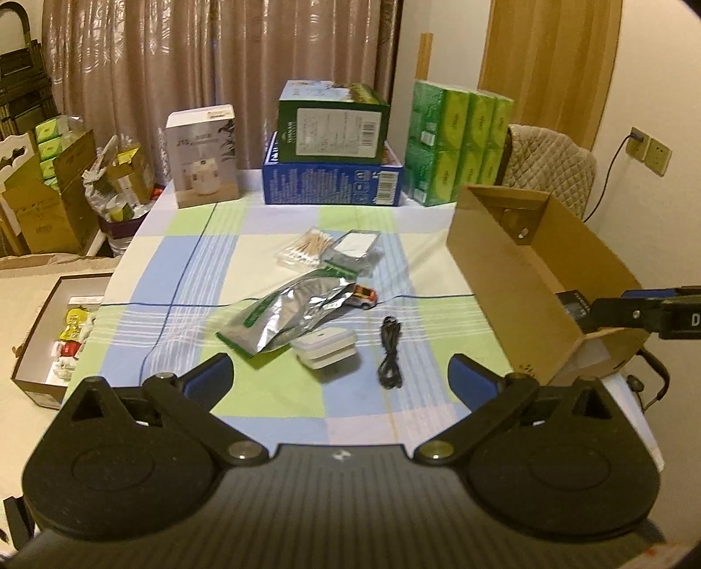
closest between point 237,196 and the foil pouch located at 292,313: the foil pouch located at 292,313
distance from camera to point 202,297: 0.446m
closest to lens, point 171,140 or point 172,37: point 171,140
